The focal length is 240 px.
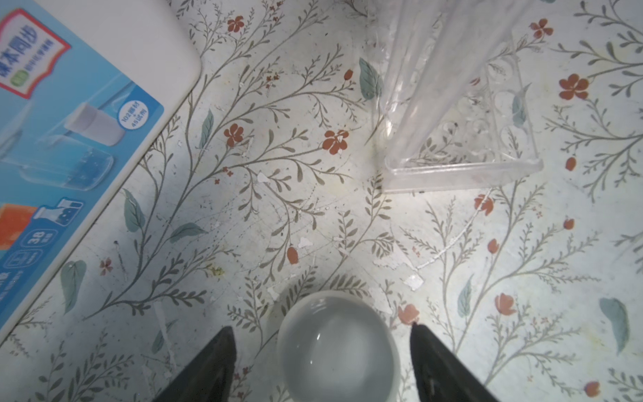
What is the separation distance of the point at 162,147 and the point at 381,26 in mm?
187

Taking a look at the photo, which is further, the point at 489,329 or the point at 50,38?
the point at 489,329

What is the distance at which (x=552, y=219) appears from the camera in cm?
14.6

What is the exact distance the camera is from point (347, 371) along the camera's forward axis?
0.132 metres

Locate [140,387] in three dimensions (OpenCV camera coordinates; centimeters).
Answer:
(-11.6, 11.2, 15.1)

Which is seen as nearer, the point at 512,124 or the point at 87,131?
the point at 87,131

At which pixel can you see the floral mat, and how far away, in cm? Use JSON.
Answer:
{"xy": [277, 197], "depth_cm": 16.5}

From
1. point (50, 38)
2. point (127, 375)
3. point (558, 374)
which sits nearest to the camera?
point (50, 38)

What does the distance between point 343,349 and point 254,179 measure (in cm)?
11.7

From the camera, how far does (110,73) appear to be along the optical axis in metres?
0.127

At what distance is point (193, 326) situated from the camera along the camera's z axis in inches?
6.08

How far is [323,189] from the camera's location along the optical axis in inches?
6.41

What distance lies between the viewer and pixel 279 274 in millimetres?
155

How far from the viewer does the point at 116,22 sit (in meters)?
0.119

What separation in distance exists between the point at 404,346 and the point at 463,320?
39 mm

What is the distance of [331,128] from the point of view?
6.70 inches

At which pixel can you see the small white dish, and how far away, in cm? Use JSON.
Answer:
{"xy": [338, 353], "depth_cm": 13.5}

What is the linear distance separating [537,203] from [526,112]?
0.058 m

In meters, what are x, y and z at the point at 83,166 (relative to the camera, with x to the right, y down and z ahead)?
(-0.141, -0.019, 0.141)
